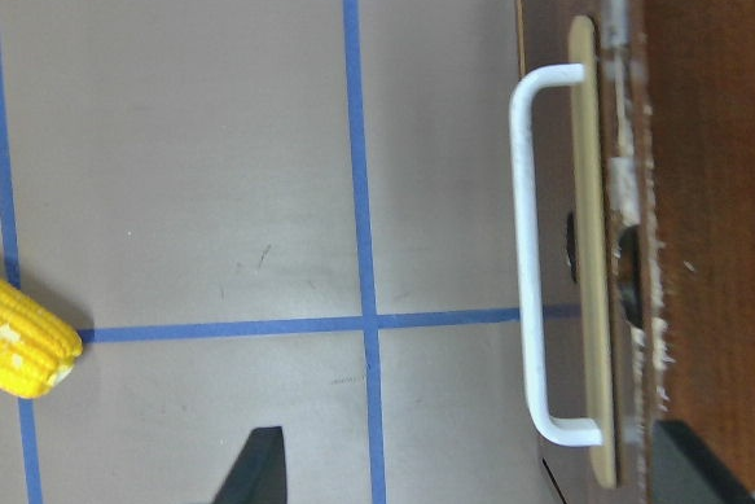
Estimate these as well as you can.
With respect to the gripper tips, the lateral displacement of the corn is 25.8 cm to the left.
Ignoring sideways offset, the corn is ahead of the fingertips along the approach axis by 22.1 cm.
